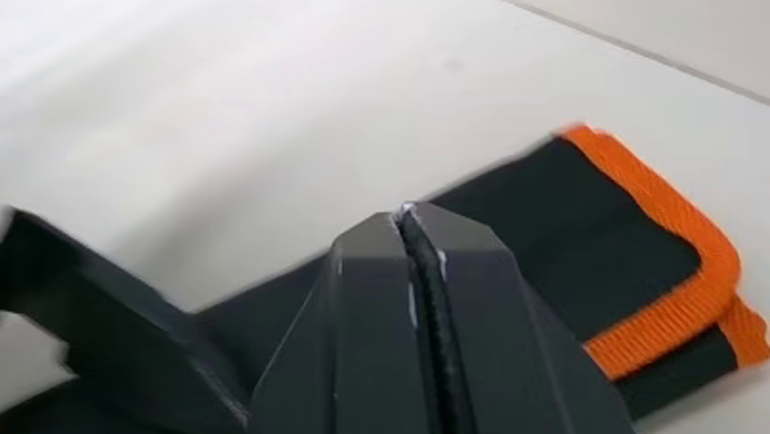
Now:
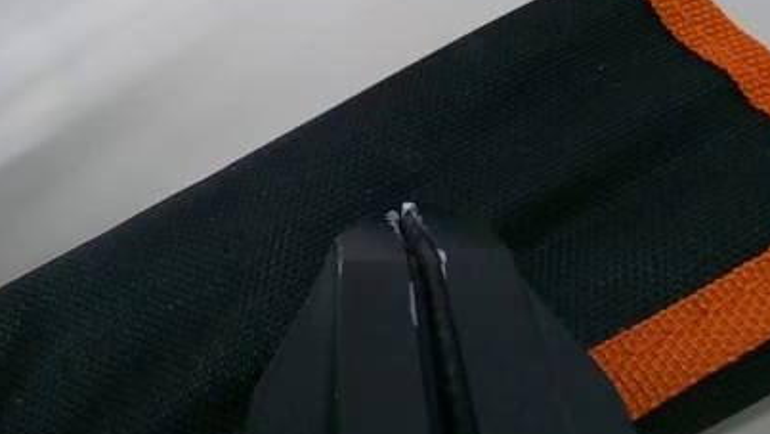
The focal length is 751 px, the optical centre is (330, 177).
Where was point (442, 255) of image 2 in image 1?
on the gripper
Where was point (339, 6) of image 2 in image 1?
[351, 128]
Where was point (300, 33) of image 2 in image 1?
[323, 150]
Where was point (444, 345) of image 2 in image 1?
on the gripper
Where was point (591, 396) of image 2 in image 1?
on the gripper
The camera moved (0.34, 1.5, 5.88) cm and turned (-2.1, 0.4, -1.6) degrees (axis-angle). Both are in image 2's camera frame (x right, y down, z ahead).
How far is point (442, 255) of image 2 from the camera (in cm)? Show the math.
Same point in image 1: it moves with the camera, so can't triangulate
Depth by eye ≈ 7.8 cm
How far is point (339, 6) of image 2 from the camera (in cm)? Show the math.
Same point in image 1: (351, 128)
Lens distortion: small
Without the rotation = (351, 128) rotated by (2.1, -0.4, 1.6) degrees = (348, 101)
Disparity in y = 101 - 6 = 95 px
Pixels from centre = 101 - 177 = -76 px
Depth = (focal length * move down - pixels from centre * move ahead) / disparity = (751 * 1.5 - (-76) * 5.88) / 95 = (1126.5 - (-446.88)) / 95 = 1573.38 / 95 = 16.6 cm
